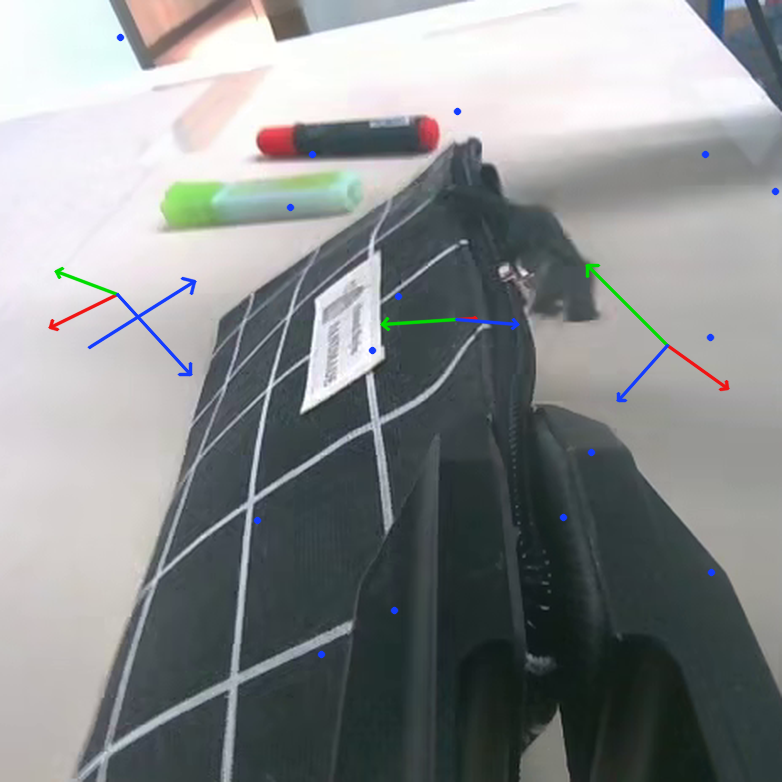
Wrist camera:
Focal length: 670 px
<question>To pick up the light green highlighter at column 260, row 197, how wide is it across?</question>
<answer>About 24 mm.</answer>
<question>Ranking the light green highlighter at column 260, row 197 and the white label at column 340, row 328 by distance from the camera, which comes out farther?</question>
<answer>The light green highlighter.</answer>
